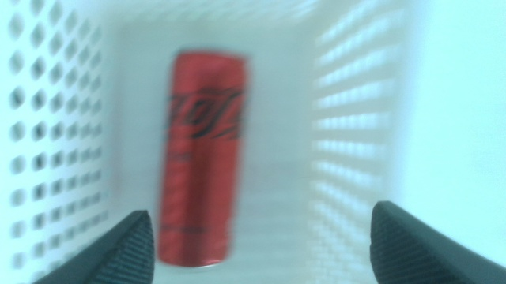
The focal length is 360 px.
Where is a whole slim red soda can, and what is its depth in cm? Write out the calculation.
Location: (200, 154)
Edge pixels: (192, 266), (211, 52)
Apparent span = √((211 − 192)² + (266 − 52)²) = 215 px
Real span ≈ 12.8 cm
Distance = focal length × real span / apparent span = 360 × 12.8 / 215 = 21.4 cm
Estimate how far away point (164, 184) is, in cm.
22.0
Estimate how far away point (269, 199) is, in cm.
26.6
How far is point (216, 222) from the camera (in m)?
0.219
